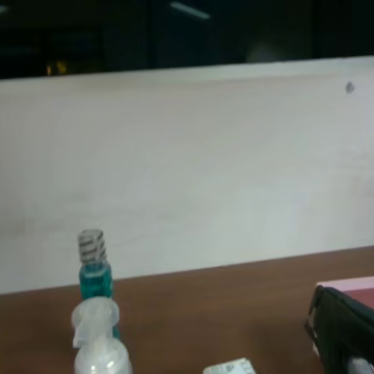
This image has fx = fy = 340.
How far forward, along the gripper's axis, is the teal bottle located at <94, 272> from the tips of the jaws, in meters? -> Along where the gripper points, the separation between its tips and the teal bottle located at <94, 272> is 0.231 m.
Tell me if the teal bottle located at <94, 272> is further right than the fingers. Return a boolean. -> False
